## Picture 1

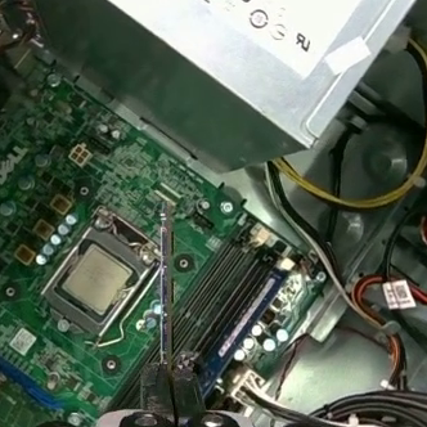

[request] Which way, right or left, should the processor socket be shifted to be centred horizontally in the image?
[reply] right
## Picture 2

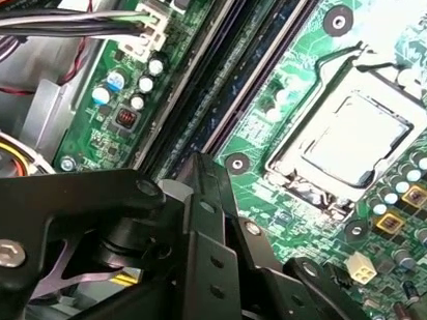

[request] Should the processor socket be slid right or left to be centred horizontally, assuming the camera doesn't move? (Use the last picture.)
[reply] left
